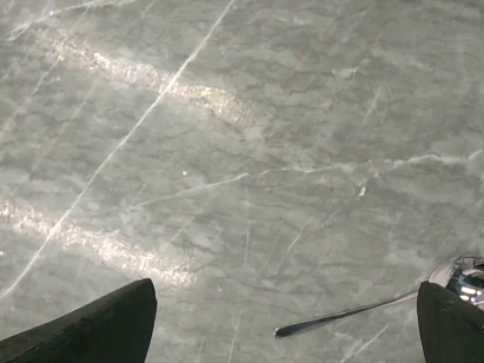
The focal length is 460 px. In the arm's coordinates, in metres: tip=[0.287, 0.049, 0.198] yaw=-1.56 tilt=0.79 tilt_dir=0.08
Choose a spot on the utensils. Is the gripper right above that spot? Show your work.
Utensils: pixel (470, 281)
Spot straight below the gripper: (313, 238)
Gap right in the picture ≈ 0.105 m
Gap up in the picture ≈ -0.025 m
Picture right, in the arm's axes = (cos(yaw), sin(yaw)) = (cos(-1.56), sin(-1.56)) = (0.011, -1.000)
Picture up, in the arm's axes = (-sin(yaw), cos(yaw)) = (1.000, 0.011)
Move = gap right * picture right + gap up * picture up = 0.105 * (0.011, -1.000) + (-0.025) * (1.000, 0.011) = (-0.024, -0.105) m
New position = tip + move = (0.287, 0.049) + (-0.024, -0.105) = (0.263, -0.056) m
Length of the move = sqrt((-0.024)^2 + (-0.105)^2) = 0.108 m
Lined up (within 0.02 m)? 0.108 >= 0.02, so no
